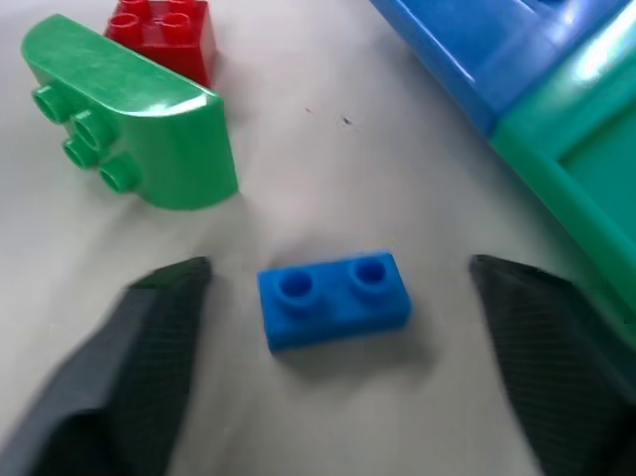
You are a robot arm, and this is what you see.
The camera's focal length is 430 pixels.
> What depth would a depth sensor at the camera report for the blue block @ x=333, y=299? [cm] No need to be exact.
9
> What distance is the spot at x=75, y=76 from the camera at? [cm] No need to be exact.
10
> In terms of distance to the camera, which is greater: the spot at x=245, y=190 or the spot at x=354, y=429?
spot at x=245, y=190
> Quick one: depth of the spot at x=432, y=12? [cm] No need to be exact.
11
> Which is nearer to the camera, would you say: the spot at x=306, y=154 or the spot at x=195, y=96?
spot at x=195, y=96
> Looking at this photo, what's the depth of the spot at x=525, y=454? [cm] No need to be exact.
8
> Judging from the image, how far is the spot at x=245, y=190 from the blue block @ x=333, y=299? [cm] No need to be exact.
5
